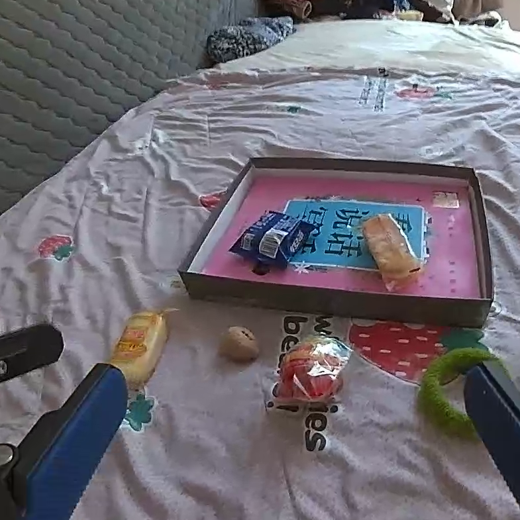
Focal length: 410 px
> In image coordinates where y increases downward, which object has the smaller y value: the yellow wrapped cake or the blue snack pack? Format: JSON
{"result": "the blue snack pack"}
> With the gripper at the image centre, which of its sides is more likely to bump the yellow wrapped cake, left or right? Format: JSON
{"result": "left"}
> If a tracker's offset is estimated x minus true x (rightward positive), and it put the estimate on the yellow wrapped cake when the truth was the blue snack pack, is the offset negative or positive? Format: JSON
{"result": "negative"}
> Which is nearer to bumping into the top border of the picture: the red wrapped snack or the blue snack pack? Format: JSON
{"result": "the blue snack pack"}
